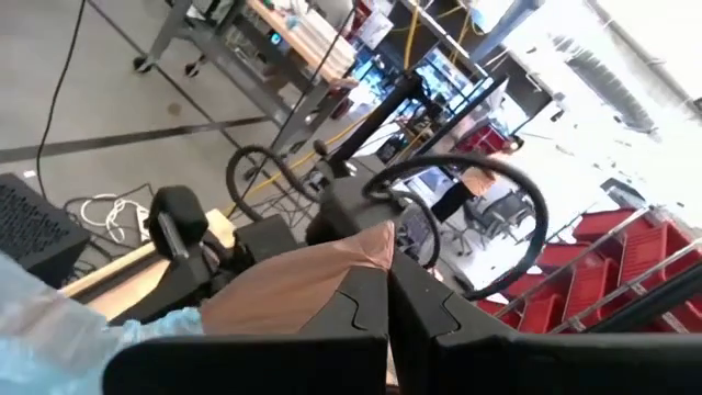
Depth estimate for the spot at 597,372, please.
0.04 meters

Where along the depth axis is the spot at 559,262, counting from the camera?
2.47 meters

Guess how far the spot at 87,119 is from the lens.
2.10 meters

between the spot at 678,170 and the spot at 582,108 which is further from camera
the spot at 582,108

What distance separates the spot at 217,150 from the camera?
2.83 meters

